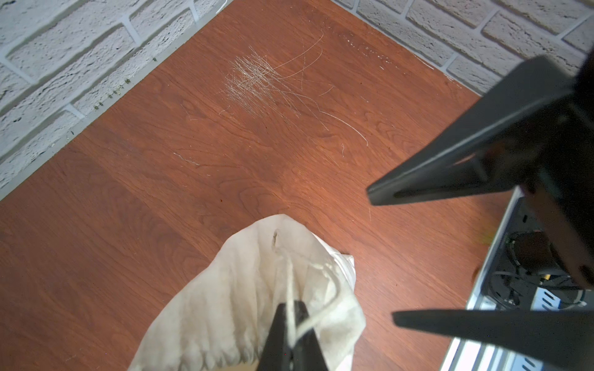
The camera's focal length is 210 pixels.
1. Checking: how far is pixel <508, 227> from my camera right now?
Looks like 0.377 m.
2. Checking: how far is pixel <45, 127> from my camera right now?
Looks like 0.366 m.
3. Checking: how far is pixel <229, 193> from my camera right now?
Looks like 0.368 m.
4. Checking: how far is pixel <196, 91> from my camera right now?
Looks like 0.419 m.
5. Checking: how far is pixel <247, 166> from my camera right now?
Looks like 0.384 m.
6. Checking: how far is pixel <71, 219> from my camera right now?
Looks like 0.341 m.
